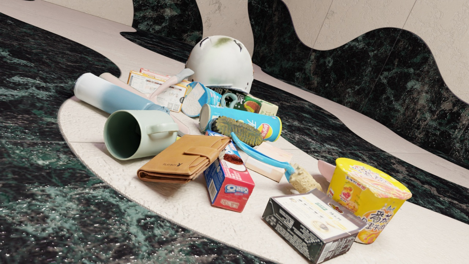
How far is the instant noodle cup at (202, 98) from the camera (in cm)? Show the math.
Edge pixels: (182, 99), (220, 99)
Actual size ~ 10.8 cm
Size in the image = 220 - 182 = 38 px
Focal length ~ 340 px
Depth = focal length * actual size / size in the image = 340 * 10.8 / 38 = 96.6 cm
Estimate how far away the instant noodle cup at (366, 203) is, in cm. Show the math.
Edge pixels: (335, 159), (397, 211)
Actual size ~ 14.8 cm
Size in the image = sqrt((397 - 335)**2 + (211 - 159)**2) = 81 px
Depth = focal length * actual size / size in the image = 340 * 14.8 / 81 = 62.1 cm
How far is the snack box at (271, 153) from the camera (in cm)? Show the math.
Edge pixels: (247, 157), (284, 175)
Actual size ~ 9.4 cm
Size in the image = sqrt((284 - 247)**2 + (175 - 157)**2) = 41 px
Depth = focal length * actual size / size in the image = 340 * 9.4 / 41 = 78.0 cm
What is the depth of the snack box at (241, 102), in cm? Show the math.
Edge pixels: (210, 88), (278, 107)
Actual size ~ 23.5 cm
Size in the image = sqrt((278 - 210)**2 + (107 - 88)**2) = 71 px
Depth = focal length * actual size / size in the image = 340 * 23.5 / 71 = 112.5 cm
